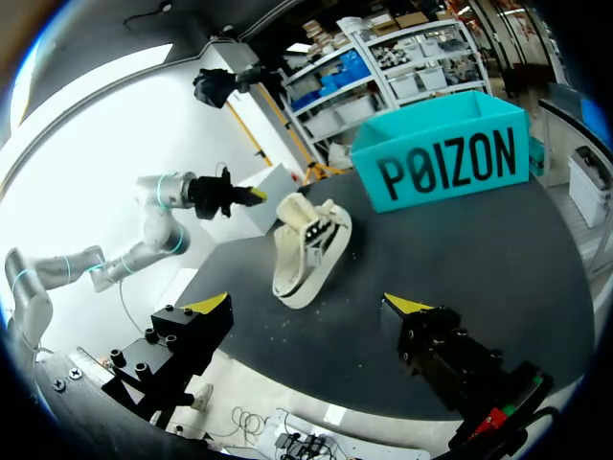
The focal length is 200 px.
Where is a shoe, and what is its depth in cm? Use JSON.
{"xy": [306, 244], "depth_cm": 36.7}
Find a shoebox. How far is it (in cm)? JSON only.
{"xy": [445, 158], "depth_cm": 29.7}
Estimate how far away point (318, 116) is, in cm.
216.2
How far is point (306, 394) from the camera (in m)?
0.220
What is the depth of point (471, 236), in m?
0.257
